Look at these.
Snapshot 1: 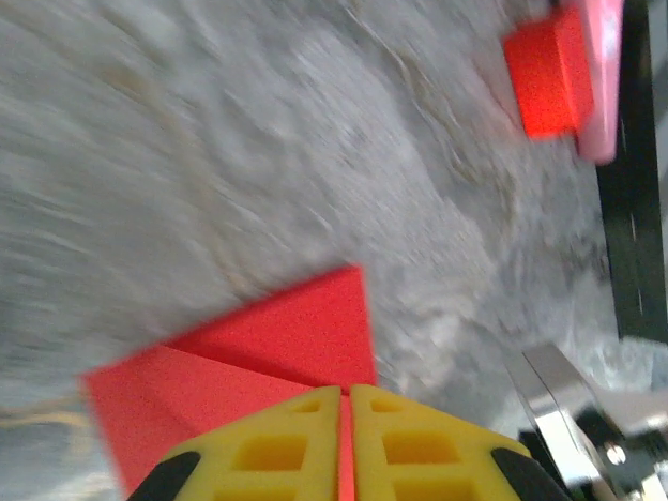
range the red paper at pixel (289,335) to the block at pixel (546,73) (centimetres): 19.2
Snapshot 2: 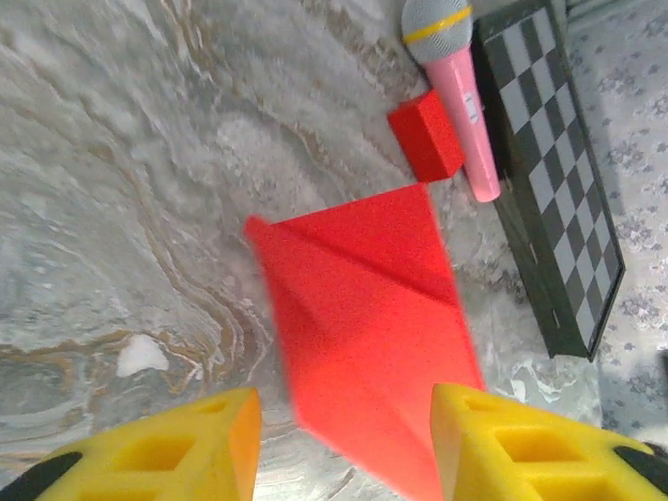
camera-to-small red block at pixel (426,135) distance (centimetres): 30.0
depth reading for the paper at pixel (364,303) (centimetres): 19.0
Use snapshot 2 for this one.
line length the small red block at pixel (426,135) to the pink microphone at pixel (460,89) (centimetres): 5.9
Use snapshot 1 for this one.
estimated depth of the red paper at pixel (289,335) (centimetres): 14.7
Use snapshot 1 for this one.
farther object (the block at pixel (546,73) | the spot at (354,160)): block at pixel (546,73)
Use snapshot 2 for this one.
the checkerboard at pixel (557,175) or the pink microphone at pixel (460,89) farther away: checkerboard
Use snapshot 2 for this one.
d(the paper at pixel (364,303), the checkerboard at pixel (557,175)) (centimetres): 32.3
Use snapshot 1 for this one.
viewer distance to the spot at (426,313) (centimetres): 20.3
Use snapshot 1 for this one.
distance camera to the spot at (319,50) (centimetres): 14.8
